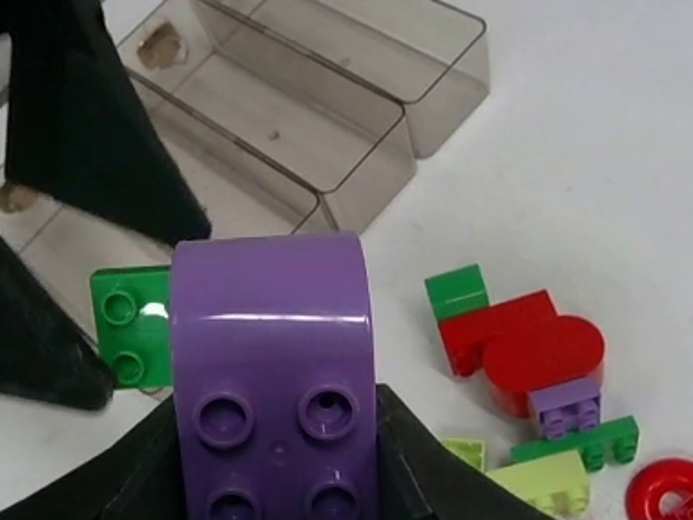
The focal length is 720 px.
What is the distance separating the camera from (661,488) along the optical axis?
1.196ft

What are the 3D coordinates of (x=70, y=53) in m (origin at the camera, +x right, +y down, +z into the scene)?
(-0.087, -0.065, 0.227)

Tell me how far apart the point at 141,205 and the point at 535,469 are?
0.23 meters

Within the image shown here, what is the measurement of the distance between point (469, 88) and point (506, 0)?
0.349ft

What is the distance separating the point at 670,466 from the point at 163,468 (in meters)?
0.34

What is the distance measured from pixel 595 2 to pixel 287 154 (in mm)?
245

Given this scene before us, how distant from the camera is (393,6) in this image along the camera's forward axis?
53.2 centimetres

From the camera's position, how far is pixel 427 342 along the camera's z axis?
0.44 metres

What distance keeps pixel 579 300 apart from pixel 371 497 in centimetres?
34.3

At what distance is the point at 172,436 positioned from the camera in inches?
4.39

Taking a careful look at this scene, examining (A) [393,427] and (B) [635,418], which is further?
(B) [635,418]

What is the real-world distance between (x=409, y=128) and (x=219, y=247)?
35.9cm

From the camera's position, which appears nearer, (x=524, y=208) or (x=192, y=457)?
(x=192, y=457)

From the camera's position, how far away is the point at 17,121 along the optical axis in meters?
0.24

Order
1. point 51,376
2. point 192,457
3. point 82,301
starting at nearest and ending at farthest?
point 192,457, point 51,376, point 82,301

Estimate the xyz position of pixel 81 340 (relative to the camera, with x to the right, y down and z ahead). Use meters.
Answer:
(-0.064, 0.019, 0.169)

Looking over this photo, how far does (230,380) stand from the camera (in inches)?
4.40

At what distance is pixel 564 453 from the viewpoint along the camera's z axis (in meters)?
0.36

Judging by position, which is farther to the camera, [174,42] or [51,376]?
[174,42]

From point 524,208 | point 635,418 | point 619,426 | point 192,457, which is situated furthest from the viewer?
point 524,208

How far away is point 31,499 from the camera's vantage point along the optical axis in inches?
3.41

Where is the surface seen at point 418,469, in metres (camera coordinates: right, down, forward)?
(0.010, 0.028, 0.095)

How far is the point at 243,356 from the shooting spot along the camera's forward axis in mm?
112
